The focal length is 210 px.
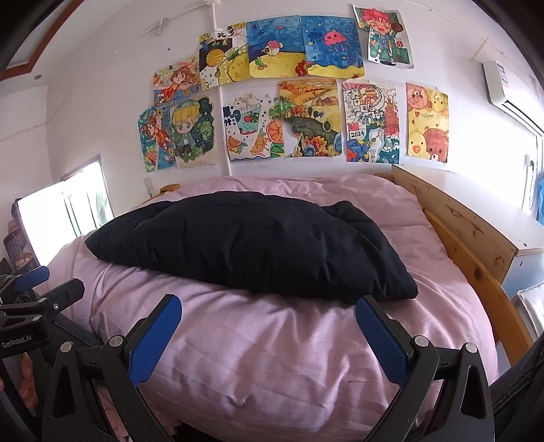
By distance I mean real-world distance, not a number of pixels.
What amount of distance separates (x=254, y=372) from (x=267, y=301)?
9.3cm

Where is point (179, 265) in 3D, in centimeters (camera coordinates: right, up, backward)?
(-11.9, -3.9, -25.3)

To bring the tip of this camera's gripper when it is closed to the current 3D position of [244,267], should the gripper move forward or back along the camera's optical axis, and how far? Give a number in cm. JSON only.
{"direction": "forward", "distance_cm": 10.4}

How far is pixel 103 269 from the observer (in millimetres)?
283

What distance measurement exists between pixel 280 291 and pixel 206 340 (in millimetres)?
104

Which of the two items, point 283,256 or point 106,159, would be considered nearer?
point 283,256

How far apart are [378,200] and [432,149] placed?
0.587 meters

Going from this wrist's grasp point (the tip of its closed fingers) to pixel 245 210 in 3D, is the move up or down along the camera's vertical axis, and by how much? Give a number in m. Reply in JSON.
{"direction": "up", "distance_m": 0.068}

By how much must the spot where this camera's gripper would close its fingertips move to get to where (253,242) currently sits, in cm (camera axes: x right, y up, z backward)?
(-1.9, 2.9, -10.2)

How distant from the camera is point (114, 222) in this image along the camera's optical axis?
0.302m

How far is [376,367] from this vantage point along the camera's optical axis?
155 mm

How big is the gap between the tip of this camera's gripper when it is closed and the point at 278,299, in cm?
13.1

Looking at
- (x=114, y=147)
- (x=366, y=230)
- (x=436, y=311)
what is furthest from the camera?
(x=114, y=147)

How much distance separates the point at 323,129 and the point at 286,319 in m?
0.826

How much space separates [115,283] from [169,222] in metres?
0.152

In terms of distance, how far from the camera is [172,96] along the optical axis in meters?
0.802

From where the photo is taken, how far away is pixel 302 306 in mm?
242

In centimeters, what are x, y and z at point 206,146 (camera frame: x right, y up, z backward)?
(-30.5, 43.4, -91.5)

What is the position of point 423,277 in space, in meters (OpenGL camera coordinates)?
(0.232, -0.064, -0.249)

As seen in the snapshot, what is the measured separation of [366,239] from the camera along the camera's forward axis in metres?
0.240

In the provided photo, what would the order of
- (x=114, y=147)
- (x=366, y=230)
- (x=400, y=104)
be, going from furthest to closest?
(x=114, y=147) → (x=400, y=104) → (x=366, y=230)

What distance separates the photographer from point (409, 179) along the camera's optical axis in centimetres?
60.8

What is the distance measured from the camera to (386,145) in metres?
0.766

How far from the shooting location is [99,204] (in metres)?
1.255

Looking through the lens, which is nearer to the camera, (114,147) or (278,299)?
(278,299)

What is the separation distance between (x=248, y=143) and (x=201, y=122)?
0.267 meters
